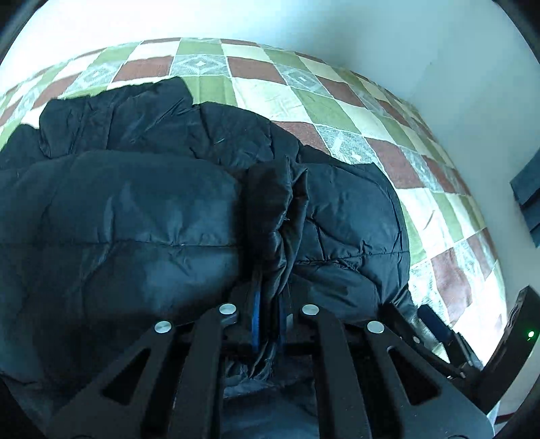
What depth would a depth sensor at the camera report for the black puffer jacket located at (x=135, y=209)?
Around 0.100 m.
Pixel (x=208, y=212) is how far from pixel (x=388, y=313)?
Around 0.131 m.
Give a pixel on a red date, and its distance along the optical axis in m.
No red date in view.
